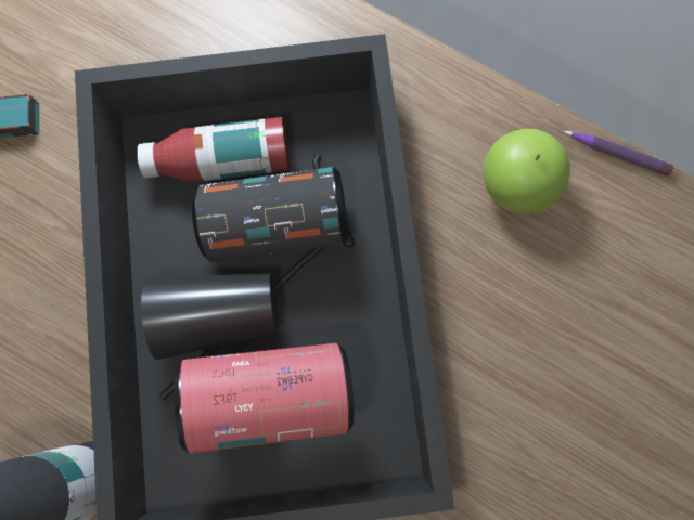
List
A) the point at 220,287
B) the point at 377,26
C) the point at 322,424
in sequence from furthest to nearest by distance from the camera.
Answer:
1. the point at 377,26
2. the point at 220,287
3. the point at 322,424

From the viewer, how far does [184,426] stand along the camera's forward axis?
43.9 centimetres

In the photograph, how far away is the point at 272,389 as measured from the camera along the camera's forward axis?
0.448 meters

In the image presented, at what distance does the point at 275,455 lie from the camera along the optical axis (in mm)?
554

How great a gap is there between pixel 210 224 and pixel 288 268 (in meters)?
0.090

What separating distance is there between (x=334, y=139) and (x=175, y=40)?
18.4 centimetres

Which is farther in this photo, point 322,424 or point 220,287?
point 220,287

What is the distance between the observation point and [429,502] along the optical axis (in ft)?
1.565

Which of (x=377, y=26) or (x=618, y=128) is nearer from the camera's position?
(x=377, y=26)

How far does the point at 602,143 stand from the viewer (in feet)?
1.942

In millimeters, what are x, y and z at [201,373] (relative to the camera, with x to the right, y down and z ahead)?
(-101, 78, 452)

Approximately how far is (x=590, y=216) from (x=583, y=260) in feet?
0.137

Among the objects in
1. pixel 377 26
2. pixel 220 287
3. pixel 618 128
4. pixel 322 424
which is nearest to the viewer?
pixel 322 424

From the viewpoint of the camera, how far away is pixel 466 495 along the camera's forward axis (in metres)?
0.549

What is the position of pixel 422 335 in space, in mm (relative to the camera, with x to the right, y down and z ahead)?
(58, 58, 499)

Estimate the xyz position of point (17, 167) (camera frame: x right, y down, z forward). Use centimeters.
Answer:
(-30.5, -8.6, 60.6)

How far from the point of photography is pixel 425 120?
61.0 centimetres

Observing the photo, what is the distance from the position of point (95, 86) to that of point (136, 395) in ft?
0.862

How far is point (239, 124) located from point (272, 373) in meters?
0.230

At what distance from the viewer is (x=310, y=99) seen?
2.008 ft

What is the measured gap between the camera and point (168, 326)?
20.06 inches

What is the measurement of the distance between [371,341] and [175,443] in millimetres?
188

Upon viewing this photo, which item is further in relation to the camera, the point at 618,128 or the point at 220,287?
the point at 618,128
